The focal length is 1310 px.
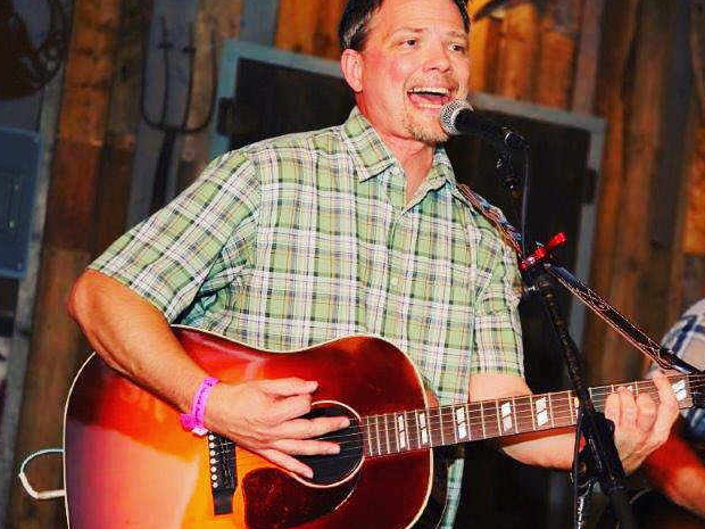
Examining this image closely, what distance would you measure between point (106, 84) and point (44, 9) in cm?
35

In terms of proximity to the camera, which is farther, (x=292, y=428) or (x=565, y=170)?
(x=565, y=170)

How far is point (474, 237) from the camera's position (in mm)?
2966

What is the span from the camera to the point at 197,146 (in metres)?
5.14

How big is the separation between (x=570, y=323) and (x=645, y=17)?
1453mm

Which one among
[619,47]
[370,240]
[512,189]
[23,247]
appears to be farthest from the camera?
[619,47]

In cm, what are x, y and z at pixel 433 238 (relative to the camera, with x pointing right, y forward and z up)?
(18, 290, 6)

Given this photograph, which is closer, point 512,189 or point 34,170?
point 512,189

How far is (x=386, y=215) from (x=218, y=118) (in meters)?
2.41

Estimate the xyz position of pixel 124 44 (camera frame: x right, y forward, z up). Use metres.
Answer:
(-0.87, 5.08, 0.84)

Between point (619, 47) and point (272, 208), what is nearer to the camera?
point (272, 208)

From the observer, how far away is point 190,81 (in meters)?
5.14

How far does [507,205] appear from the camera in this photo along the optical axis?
18.9 ft

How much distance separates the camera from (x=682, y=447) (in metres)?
3.76

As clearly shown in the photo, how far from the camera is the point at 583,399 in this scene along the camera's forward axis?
2.19 meters

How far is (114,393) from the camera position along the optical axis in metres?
2.75

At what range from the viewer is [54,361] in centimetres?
495

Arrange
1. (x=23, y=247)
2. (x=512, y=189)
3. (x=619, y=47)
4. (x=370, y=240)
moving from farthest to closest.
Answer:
(x=619, y=47) > (x=23, y=247) > (x=370, y=240) > (x=512, y=189)

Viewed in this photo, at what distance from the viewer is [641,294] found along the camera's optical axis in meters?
5.82

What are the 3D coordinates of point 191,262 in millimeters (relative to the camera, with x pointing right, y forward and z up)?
(-325, 2666, 5)

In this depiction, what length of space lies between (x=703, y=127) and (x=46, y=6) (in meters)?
2.96

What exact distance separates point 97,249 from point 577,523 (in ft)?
10.5

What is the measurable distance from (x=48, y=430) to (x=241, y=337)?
2.40 meters
